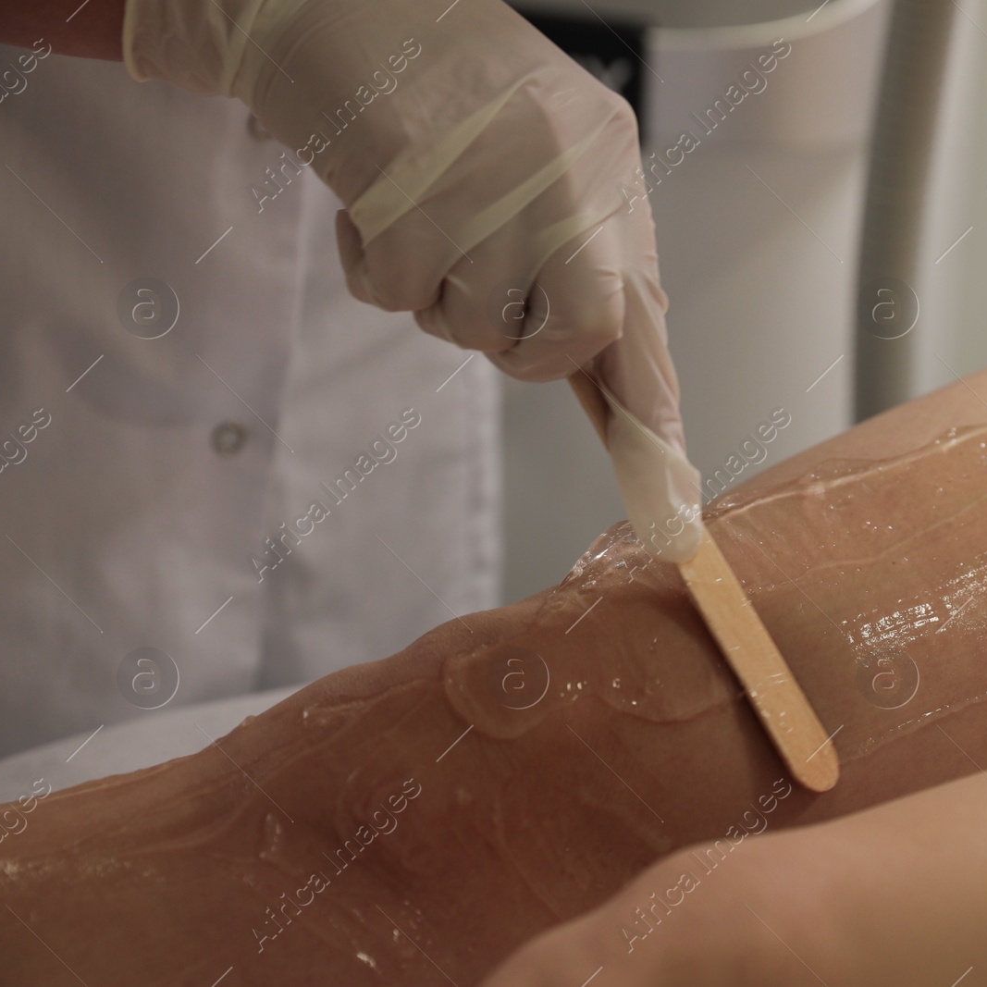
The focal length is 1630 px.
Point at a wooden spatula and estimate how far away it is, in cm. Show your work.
Pixel: (742, 643)
Edges: (582, 370), (831, 784)
Size in pixels = sqrt((831 - 582)**2 + (784 - 370)**2) = 483 px
Actual size ~ 12.5 cm
Depth = focal length * actual size / size in pixels = 1630 * 12.5 / 483 = 42.2 cm
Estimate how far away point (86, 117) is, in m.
0.494
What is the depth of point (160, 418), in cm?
52.7
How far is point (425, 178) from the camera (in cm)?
43.5
